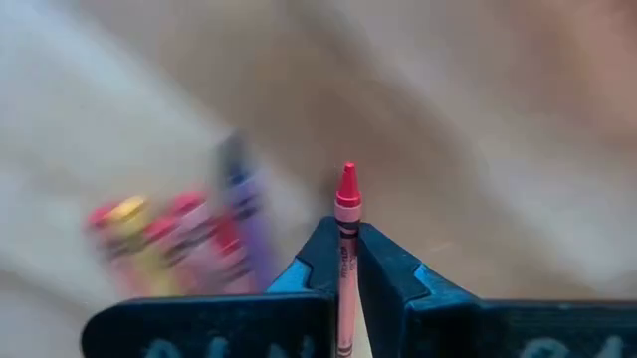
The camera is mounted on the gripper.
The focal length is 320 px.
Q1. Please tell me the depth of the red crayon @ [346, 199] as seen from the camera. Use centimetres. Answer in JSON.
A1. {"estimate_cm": 10.0}

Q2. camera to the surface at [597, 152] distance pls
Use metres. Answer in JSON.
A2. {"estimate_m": 0.108}

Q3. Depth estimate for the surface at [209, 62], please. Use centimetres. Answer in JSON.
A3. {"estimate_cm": 8.6}

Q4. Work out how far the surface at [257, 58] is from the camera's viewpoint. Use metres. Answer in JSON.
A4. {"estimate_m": 0.087}

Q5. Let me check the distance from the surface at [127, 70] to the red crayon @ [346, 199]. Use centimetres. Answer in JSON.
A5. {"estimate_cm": 7.1}

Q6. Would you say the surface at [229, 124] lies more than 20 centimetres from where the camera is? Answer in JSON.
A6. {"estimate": false}

